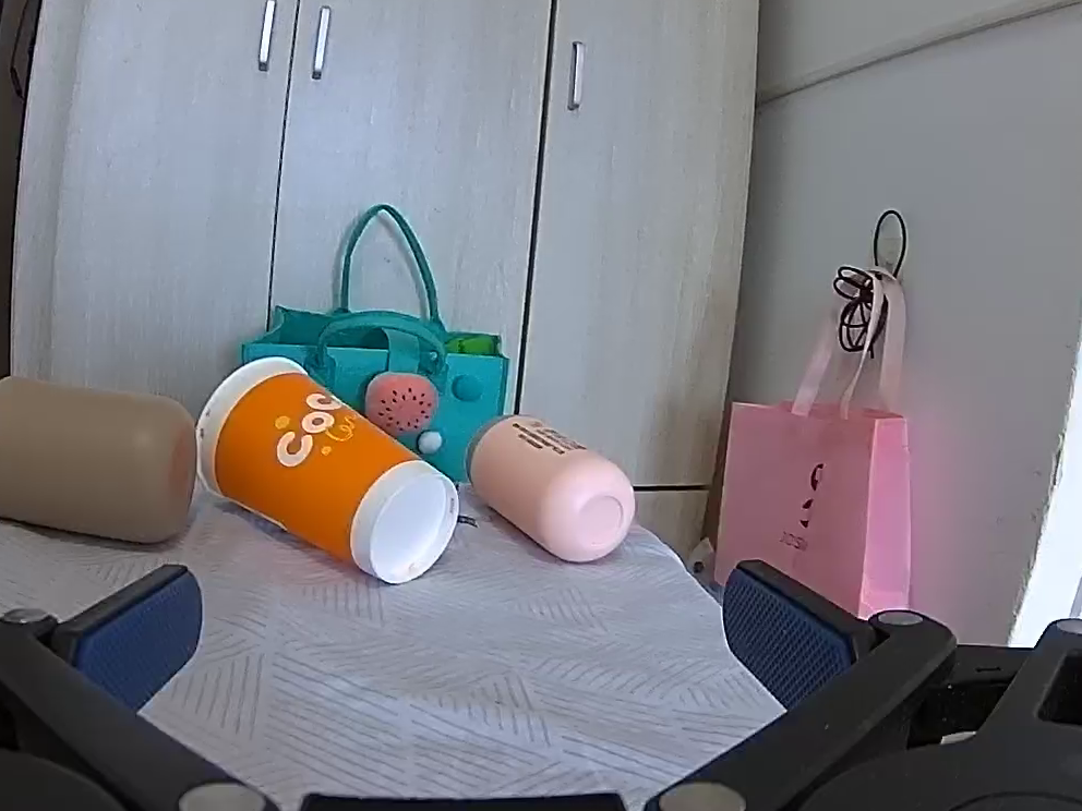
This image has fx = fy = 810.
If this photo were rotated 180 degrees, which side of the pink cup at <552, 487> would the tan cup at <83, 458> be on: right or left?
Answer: right
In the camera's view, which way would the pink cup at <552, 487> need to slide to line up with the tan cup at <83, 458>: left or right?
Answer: left
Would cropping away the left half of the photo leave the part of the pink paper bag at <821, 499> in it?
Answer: yes
